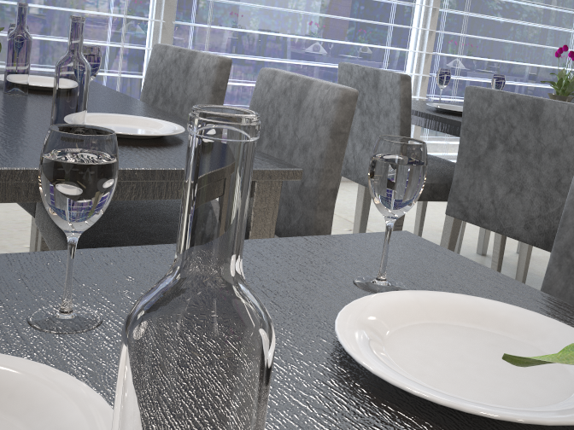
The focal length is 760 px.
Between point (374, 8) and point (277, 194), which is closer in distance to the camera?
point (277, 194)

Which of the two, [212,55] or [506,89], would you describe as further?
[506,89]

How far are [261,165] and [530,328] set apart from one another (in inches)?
25.5

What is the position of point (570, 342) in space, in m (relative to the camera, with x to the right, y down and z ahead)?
(0.22, 0.10, 0.60)

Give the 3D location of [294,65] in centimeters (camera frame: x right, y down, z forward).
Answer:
(4, -84, 419)

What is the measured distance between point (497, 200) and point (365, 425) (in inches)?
64.8

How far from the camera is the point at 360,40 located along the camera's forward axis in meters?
4.38

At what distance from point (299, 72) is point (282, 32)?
0.26 meters

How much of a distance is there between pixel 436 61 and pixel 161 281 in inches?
185

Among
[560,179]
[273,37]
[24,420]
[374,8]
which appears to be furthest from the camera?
[374,8]

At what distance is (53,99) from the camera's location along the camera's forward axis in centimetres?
113

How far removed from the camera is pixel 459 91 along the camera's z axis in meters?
4.92

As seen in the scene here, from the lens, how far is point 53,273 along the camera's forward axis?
2.11ft

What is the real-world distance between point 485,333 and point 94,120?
3.17 ft

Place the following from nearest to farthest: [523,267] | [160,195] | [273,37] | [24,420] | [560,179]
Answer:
[24,420] < [160,195] < [560,179] < [523,267] < [273,37]

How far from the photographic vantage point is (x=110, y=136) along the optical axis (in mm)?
518

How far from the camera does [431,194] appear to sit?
2309 millimetres

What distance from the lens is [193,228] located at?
24 cm

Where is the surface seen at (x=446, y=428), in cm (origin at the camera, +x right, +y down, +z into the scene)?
(10, 13, 47)

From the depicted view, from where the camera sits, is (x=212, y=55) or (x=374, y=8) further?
(x=374, y=8)

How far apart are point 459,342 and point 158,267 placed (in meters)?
0.27

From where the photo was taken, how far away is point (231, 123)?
23 centimetres

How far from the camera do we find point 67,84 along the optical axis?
1.11m
